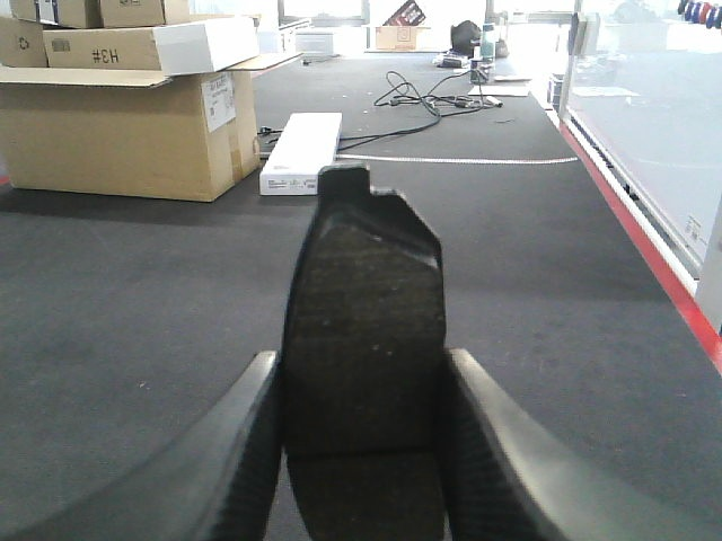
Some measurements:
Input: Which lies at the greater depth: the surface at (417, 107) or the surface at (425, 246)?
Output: The surface at (417, 107).
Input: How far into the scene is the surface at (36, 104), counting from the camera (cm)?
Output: 94cm.
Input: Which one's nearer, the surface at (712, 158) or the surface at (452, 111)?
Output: The surface at (712, 158).
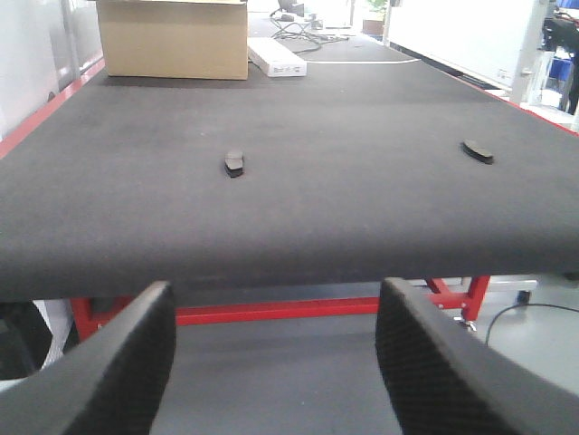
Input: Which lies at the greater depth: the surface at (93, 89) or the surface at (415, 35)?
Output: The surface at (415, 35).
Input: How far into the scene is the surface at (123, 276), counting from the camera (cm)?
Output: 61cm.
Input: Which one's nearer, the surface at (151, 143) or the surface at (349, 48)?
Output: The surface at (151, 143).
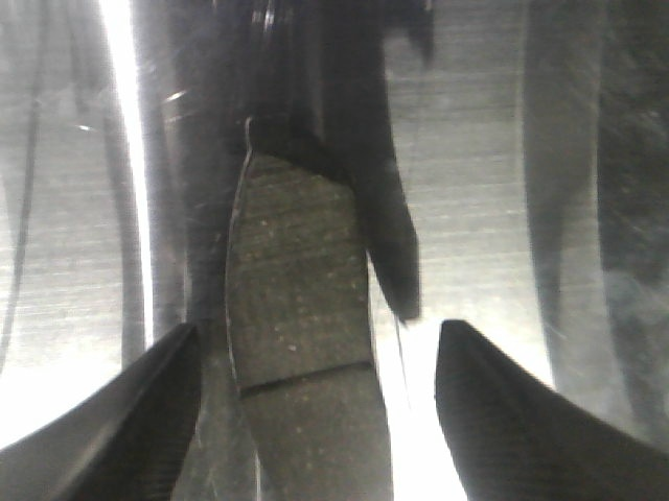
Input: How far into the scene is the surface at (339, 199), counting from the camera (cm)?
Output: 12cm.
